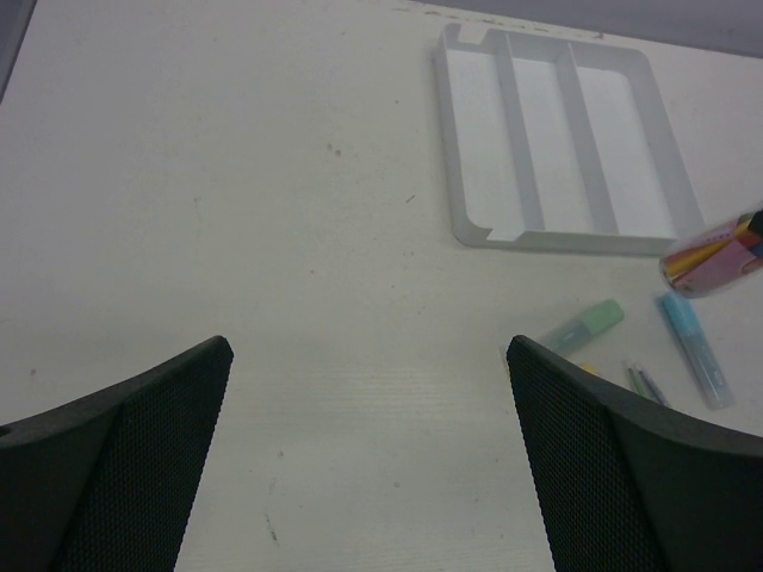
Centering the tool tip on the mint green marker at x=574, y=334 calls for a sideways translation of 0.18 m right.
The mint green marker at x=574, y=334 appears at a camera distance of 0.43 m.
